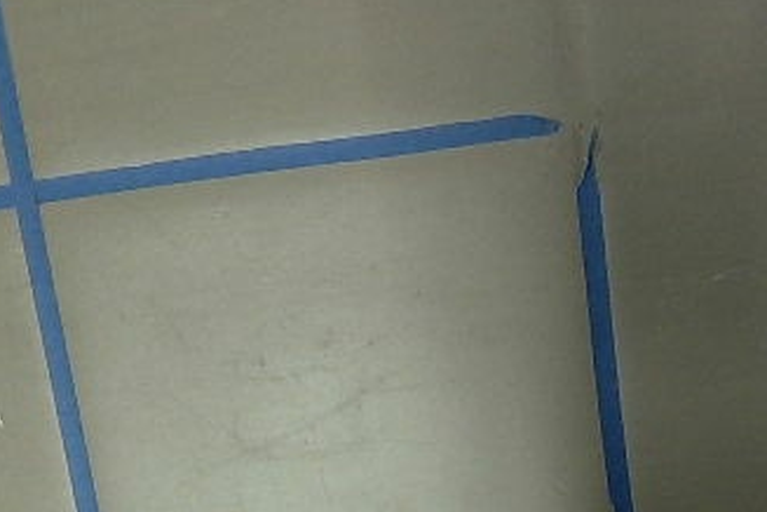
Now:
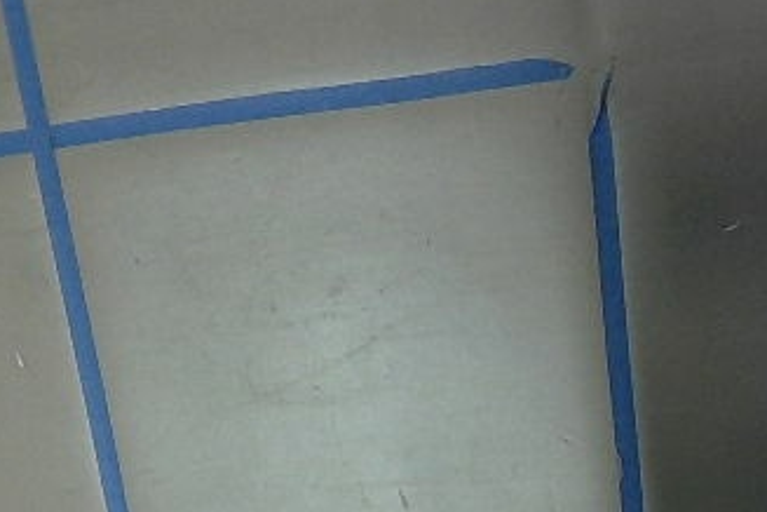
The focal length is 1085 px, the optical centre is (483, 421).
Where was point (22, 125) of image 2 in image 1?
[5, 180]
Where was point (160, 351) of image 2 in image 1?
[146, 407]
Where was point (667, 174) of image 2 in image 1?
[655, 226]
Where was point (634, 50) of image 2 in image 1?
[621, 106]
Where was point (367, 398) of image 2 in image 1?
[358, 451]
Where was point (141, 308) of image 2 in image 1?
[127, 365]
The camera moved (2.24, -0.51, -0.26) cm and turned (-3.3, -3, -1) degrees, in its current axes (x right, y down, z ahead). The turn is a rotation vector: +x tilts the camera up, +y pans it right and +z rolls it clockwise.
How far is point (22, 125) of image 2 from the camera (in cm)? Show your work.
In image 1: (5, 180)
Lens distortion: small
Without the rotation = (5, 180) rotated by (3.3, 3, 1) degrees = (70, 112)
Disparity in x = 70 - 22 = 48 px
Pixels from centre = 70 - 483 = -413 px
Depth = (focal length × move right - pixels from centre × move ahead) / disparity = (1085 × 2.24 - (-413) × (-0.26)) / 48 = (2430.4 - 107.38) / 48 = 2323.02 / 48 = 48.4 cm
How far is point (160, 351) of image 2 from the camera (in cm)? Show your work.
In image 1: (146, 407)
Lens distortion: small
Without the rotation = (146, 407) rotated by (3.3, 3, 1) degrees = (207, 340)
Disparity in x = 207 - 160 = 47 px
Pixels from centre = 207 - 483 = -276 px
Depth = (focal length × move right - pixels from centre × move ahead) / disparity = (1085 × 2.24 - (-276) × (-0.26)) / 47 = (2430.4 - 71.76) / 47 = 2358.64 / 47 = 50.2 cm
